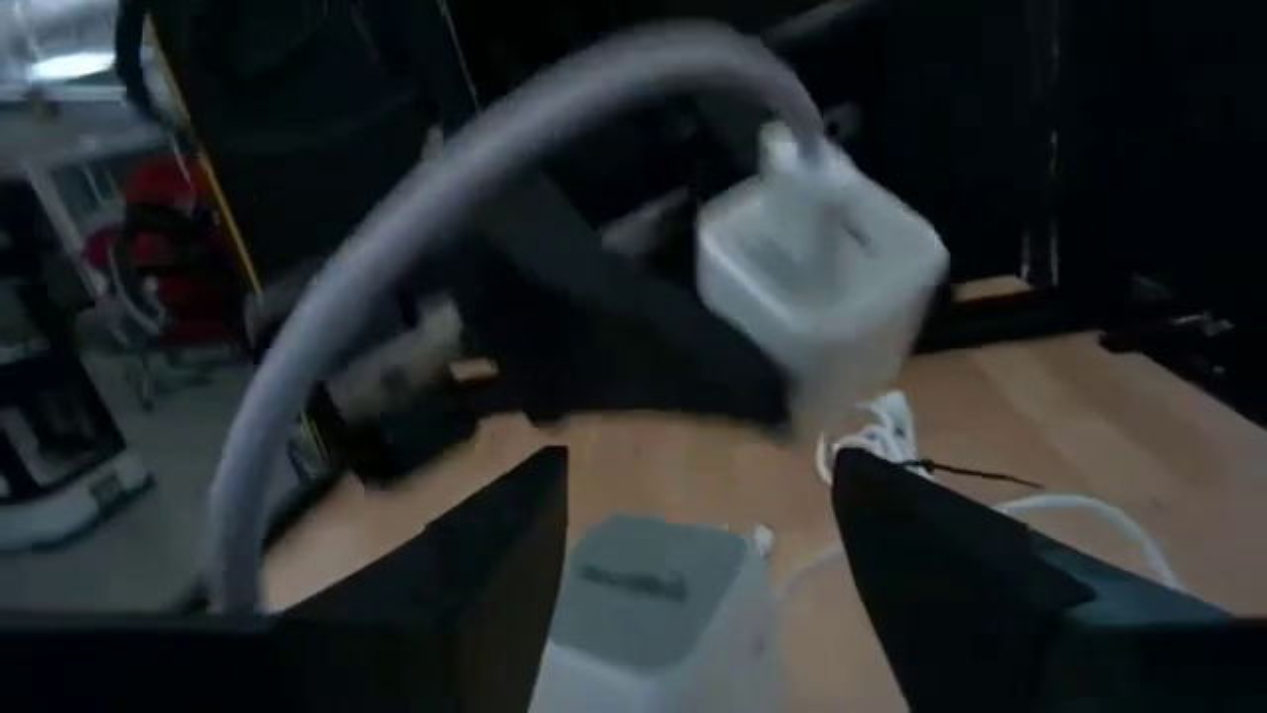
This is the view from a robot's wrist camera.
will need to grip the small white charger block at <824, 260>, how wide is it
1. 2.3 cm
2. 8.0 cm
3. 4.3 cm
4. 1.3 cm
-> 3
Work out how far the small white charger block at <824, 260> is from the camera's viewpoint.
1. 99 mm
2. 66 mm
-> 1
